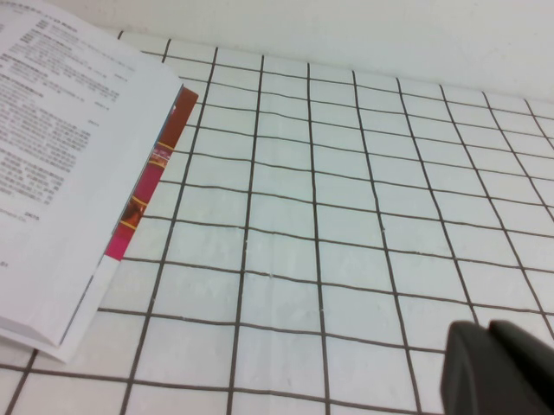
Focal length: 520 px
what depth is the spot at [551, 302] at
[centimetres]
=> 34.7 cm, roughly.
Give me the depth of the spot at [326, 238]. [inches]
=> Close to 14.0 in.
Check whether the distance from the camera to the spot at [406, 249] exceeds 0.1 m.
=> yes
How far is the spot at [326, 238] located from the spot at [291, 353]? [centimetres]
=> They're about 9.8 cm apart.
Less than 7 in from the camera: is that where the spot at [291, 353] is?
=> no
